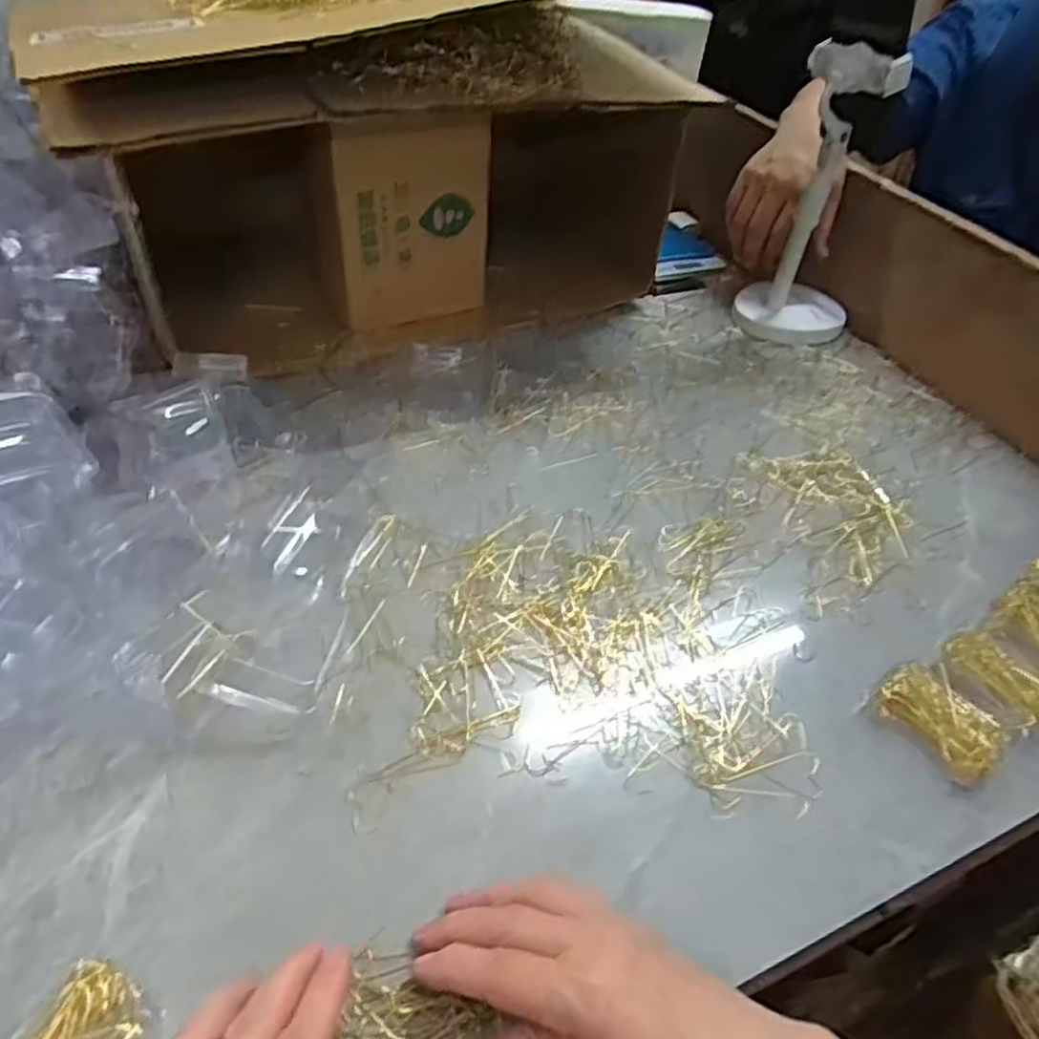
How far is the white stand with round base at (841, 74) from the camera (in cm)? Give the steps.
Edges: (861, 42), (781, 343)
Actual span ≈ 31.6 cm
Apparent span = √((861 - 781)² + (343 - 42)²) = 311 px
Focal length ≈ 740 px
Depth = focal length · actual span / apparent span = 740 · 31.6 / 311 = 75.2 cm
